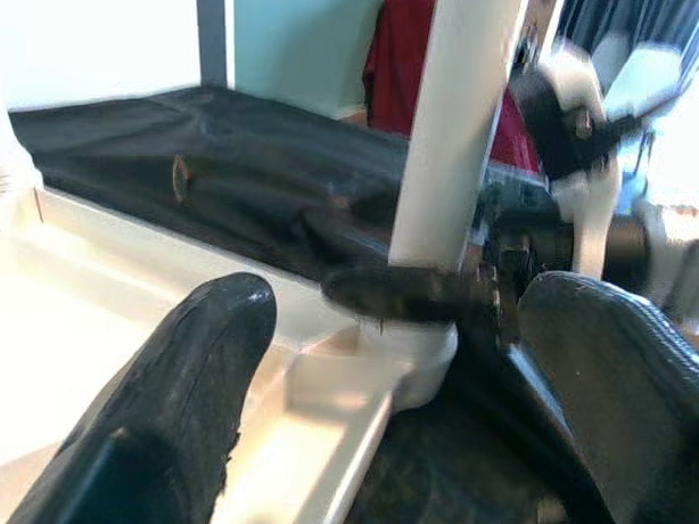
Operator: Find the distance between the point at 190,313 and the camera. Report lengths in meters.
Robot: The point at 190,313 sits about 0.07 meters away.
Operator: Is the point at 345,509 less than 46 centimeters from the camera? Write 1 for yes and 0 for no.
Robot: 1
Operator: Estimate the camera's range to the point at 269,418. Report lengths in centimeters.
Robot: It's roughly 22 centimeters from the lens.
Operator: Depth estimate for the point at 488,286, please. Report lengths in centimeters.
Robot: I'd estimate 20 centimeters.
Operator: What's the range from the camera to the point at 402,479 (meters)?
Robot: Approximately 0.22 meters.
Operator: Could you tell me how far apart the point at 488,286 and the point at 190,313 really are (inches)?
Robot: Roughly 6 inches.
